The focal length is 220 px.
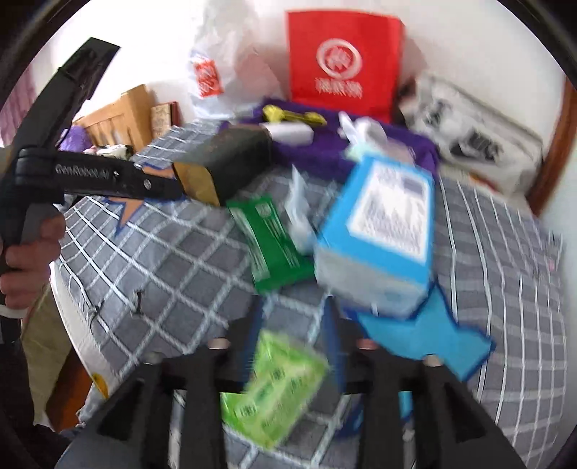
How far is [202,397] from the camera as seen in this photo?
0.046m

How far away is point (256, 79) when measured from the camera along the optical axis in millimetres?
379

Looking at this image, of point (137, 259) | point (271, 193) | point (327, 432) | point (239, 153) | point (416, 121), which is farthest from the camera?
point (416, 121)

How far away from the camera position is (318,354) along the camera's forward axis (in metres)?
0.152

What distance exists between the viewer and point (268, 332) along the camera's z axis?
16.5 centimetres

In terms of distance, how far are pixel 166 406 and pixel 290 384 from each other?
0.296 feet

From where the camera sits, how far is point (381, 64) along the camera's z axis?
28.8 cm

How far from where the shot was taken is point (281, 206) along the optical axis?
25.8 cm

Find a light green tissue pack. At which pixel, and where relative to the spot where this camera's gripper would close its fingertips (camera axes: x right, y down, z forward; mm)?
(278, 386), offset (-10, 51, -11)

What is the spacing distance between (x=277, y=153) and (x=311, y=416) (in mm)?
312

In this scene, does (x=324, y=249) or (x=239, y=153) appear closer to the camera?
(x=324, y=249)

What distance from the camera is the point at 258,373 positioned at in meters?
0.123

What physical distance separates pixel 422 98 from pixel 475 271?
0.347 m

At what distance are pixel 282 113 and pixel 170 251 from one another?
28.4 cm

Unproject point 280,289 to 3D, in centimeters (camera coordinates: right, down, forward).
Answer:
(-1.1, 3.8, 18.8)

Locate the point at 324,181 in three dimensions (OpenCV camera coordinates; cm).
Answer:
(4.1, -8.5, 28.5)

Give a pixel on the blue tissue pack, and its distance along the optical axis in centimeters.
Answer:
(379, 238), 15.2 centimeters

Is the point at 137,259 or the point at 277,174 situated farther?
the point at 277,174

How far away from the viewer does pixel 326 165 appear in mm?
278
